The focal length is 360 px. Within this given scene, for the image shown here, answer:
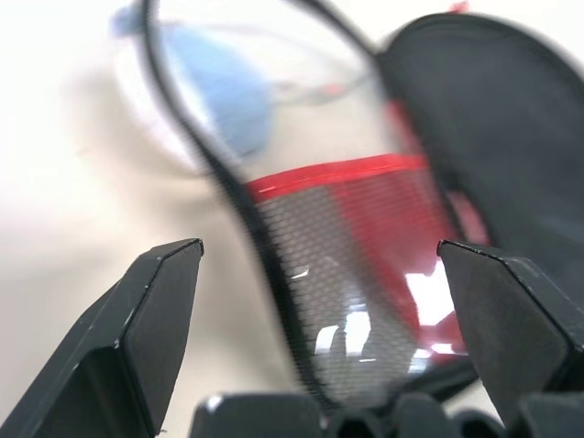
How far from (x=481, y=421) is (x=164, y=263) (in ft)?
0.209

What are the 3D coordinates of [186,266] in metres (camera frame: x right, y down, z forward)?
(-0.026, 0.012, 0.089)

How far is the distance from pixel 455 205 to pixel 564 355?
155mm

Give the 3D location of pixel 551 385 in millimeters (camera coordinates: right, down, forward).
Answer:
(45, 29, 62)

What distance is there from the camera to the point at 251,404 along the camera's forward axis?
53mm

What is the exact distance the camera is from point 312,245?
0.162 metres

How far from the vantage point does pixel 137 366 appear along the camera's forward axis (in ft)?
0.202

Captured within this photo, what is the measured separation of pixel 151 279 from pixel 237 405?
30 millimetres

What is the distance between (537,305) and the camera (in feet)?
0.214

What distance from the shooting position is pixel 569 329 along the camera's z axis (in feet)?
0.198

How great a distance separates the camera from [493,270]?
7.8cm

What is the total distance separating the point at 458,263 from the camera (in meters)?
0.094

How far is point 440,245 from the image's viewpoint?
106 mm

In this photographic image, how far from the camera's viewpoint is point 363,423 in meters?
0.056

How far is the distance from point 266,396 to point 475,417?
3.2 cm

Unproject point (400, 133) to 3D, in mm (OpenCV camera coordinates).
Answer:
(69, -54, 229)
